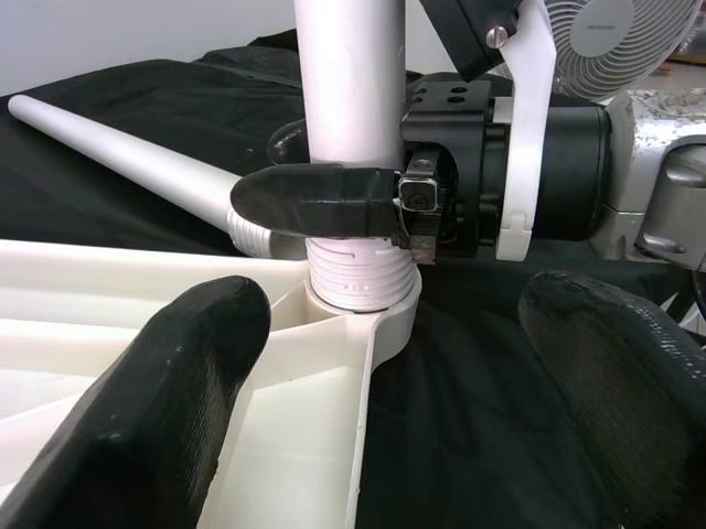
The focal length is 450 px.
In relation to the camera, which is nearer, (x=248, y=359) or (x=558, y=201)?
(x=248, y=359)

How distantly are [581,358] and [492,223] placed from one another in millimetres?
81

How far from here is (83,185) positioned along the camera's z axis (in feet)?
1.14

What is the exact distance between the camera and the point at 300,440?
0.543 ft

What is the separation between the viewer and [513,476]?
16.9 cm

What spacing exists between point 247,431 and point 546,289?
0.13m

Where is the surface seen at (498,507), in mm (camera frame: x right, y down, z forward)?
(51, 88, 160)

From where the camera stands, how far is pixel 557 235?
15.7cm

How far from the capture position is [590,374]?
0.252ft

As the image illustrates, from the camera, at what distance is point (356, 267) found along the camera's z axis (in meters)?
0.17

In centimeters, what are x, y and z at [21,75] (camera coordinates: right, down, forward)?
(-32.9, -18.5, 44.4)

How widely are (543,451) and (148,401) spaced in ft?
0.54

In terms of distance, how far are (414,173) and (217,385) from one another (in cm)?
9.1

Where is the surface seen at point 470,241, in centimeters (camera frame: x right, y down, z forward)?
(4.1, -0.8, 16.1)

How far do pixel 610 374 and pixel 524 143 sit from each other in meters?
0.09

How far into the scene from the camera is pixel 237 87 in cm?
55.2

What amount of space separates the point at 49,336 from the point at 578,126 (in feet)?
0.69

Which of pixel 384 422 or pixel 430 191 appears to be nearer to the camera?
pixel 430 191

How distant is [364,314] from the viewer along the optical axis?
0.607ft

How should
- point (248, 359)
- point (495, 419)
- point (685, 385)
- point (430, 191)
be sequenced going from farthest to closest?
point (495, 419) > point (430, 191) > point (248, 359) > point (685, 385)

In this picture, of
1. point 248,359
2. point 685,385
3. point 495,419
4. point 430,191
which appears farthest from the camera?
point 495,419

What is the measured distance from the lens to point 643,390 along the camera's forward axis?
0.06 meters

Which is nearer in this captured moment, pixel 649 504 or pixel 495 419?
pixel 649 504
